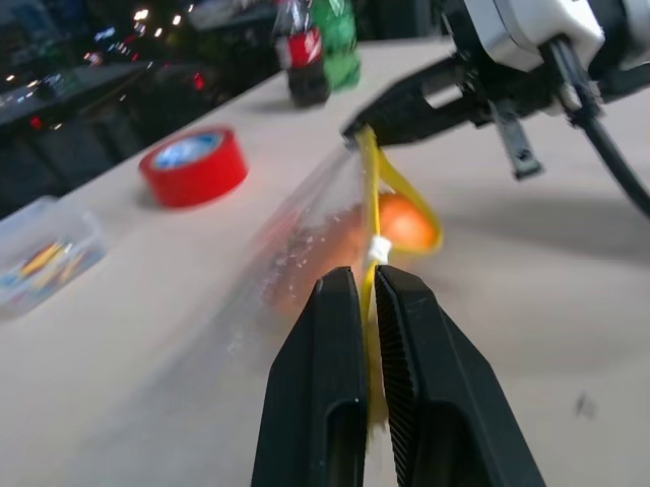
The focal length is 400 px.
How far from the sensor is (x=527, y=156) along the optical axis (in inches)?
6.89

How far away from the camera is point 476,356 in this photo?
67 mm

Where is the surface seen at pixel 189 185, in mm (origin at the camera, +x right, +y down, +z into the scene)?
(-138, -63, 406)

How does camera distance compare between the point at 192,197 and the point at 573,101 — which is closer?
the point at 573,101

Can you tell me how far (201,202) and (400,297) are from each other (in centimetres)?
37.6

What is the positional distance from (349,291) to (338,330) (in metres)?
0.012

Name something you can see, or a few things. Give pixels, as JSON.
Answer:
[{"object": "bag", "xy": [315, 244]}]

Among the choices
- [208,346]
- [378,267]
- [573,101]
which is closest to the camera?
[378,267]

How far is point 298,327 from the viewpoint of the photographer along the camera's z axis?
0.075 metres

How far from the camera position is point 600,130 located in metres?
0.142

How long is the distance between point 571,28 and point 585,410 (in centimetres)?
14.9

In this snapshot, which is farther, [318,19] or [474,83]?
[318,19]

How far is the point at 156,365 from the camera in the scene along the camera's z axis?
251 millimetres

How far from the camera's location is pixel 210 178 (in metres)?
0.412

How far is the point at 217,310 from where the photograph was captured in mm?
277

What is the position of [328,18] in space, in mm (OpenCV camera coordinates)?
(4, -314, 543)

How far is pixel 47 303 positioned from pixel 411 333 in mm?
378

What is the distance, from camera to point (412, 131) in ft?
0.687
